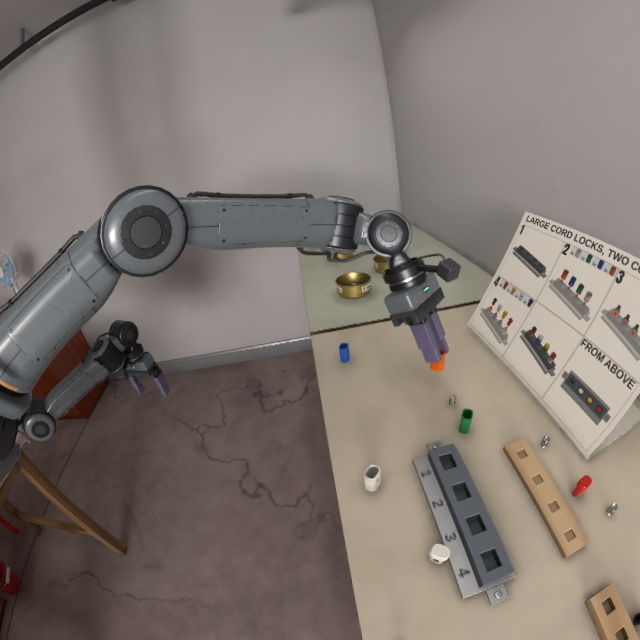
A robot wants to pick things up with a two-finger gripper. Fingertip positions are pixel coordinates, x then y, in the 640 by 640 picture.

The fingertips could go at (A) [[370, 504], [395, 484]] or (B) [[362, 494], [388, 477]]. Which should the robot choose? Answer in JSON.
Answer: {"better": "B", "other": "slips"}

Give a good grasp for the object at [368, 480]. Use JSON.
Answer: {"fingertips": [[360, 476], [385, 488]]}

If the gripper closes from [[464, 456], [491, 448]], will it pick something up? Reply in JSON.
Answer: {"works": false, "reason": "misses"}

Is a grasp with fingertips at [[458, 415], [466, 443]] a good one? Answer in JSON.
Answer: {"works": true}

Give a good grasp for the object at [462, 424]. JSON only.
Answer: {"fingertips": [[452, 424], [474, 434]]}

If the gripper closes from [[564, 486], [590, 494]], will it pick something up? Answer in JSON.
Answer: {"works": true}

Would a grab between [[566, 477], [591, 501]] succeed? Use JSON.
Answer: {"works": true}

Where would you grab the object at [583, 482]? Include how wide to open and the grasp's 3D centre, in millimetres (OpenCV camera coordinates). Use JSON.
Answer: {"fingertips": [[570, 482], [586, 499]], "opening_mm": 39, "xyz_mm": [359, 238, 291]}

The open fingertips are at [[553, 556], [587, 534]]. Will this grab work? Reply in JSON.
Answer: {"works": false, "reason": "off_balance"}

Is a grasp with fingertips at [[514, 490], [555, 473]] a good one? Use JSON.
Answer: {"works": true}

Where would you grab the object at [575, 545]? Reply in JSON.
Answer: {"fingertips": [[526, 503], [559, 486]]}

